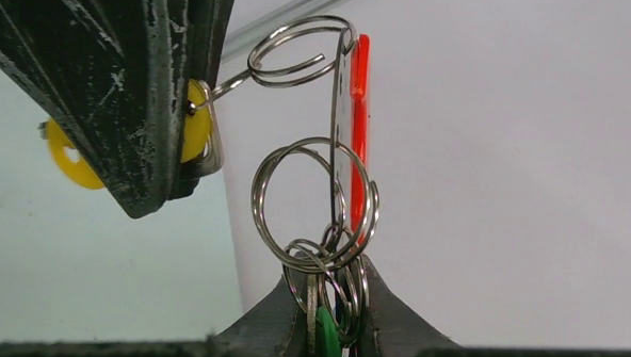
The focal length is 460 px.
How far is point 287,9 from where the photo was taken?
0.842 m

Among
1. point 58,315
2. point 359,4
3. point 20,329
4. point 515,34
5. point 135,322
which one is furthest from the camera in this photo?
point 359,4

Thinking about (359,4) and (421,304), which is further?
(359,4)

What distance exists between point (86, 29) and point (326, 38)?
28.92 inches

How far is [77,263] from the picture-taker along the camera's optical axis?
0.480m

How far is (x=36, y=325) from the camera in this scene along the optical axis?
16.39 inches

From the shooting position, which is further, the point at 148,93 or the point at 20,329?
the point at 20,329

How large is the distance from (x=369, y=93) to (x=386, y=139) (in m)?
0.087

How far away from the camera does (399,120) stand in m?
0.705

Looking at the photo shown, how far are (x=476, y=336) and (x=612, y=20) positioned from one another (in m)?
0.470

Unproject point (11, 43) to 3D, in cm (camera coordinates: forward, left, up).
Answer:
(9.6, 6.1, 2.7)

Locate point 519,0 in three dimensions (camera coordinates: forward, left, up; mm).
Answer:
(687, -306, 266)

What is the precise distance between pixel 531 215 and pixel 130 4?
59.5 cm

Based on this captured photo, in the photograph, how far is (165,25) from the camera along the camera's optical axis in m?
0.090

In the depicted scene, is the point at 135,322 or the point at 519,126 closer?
the point at 135,322

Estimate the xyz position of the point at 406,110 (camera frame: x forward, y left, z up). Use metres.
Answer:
(0.706, -0.141, 0.104)

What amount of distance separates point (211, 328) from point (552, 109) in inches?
21.96

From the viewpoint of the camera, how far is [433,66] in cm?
71.0

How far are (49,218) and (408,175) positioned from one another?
0.454m

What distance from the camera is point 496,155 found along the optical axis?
62.8 centimetres

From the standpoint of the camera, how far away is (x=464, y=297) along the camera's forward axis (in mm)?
585

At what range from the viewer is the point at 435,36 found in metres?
0.725

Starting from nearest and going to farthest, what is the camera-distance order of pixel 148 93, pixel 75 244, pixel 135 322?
pixel 148 93
pixel 75 244
pixel 135 322
